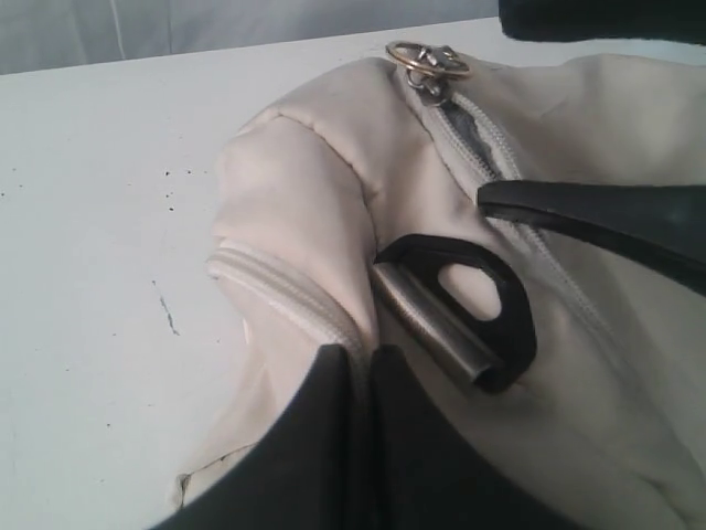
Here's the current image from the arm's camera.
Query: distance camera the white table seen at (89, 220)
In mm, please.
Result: about 354 mm
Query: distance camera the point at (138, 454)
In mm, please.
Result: about 273 mm
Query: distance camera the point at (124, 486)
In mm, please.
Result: about 263 mm
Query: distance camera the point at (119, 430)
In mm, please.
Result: about 278 mm
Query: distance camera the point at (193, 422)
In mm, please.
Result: about 286 mm
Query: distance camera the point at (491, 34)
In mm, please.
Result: about 597 mm
